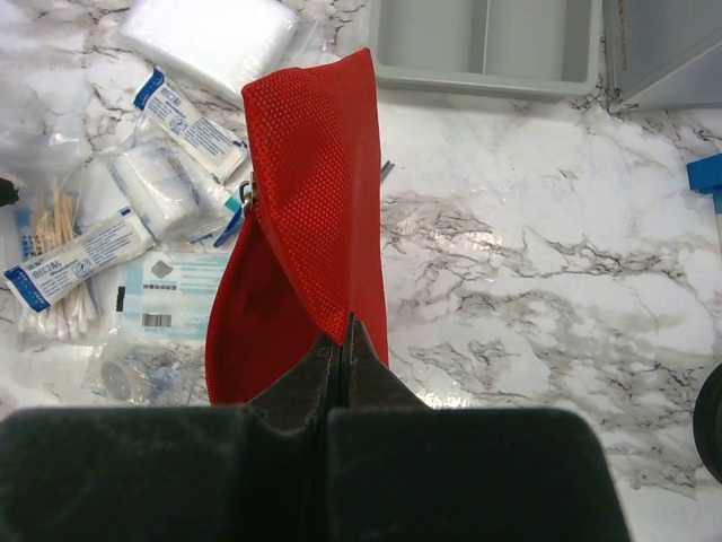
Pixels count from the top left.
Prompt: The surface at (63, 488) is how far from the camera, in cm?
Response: I'd say 3.0 cm.

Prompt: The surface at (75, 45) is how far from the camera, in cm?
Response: I'd say 29.7 cm.

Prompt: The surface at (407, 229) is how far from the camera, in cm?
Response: I'd say 30.5 cm.

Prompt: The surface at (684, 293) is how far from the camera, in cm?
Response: I'd say 31.2 cm.

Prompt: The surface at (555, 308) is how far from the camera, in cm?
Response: I'd say 30.9 cm.

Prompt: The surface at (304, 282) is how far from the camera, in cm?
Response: I'd say 11.0 cm.

